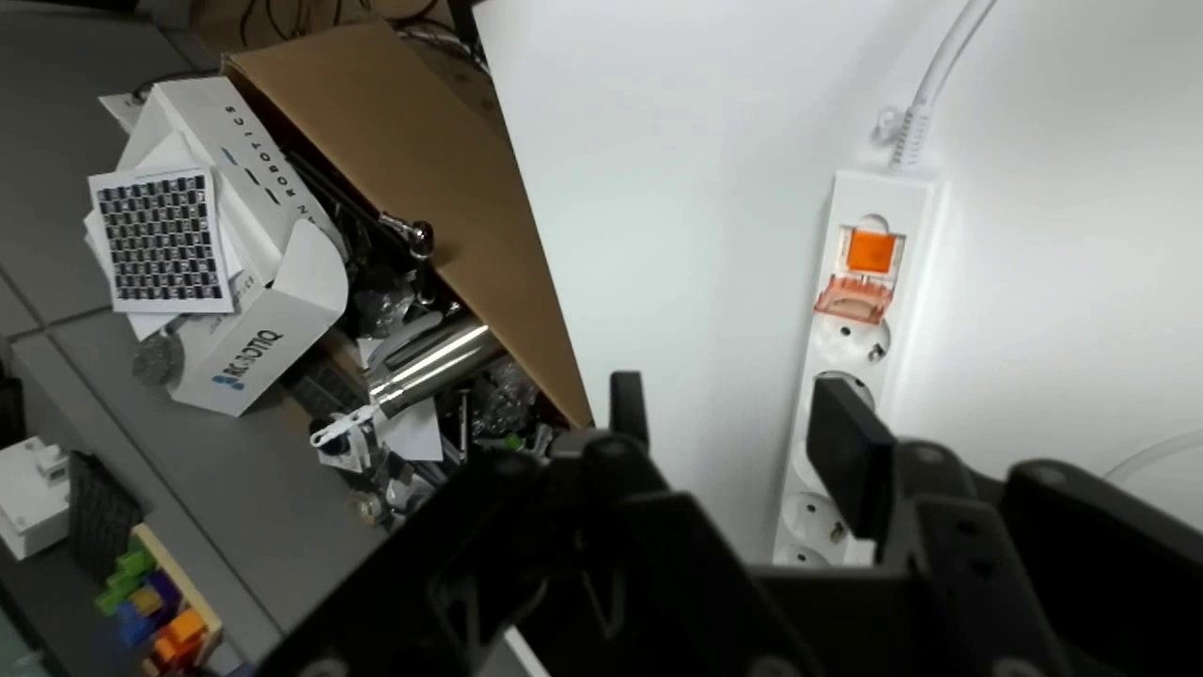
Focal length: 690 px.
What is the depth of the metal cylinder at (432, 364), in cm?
98.2
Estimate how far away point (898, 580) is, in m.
0.096
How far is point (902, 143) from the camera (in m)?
0.353
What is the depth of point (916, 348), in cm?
39.3
